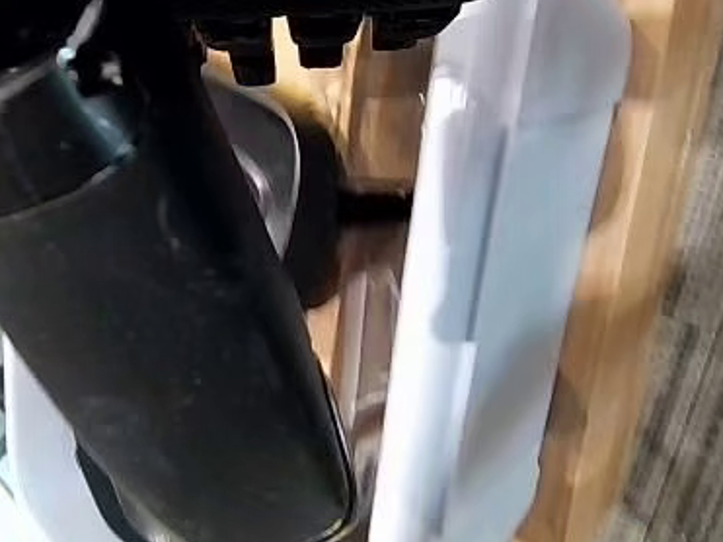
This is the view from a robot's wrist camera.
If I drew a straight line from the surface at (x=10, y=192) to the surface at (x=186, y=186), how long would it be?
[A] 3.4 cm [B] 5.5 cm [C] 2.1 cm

[C]

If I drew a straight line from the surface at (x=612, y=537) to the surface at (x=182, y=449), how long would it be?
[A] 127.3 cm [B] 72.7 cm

[B]

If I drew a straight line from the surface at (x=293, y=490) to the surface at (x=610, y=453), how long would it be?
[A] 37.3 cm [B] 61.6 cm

[B]

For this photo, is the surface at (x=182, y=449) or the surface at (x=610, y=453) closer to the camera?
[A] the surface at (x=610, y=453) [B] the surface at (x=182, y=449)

[B]

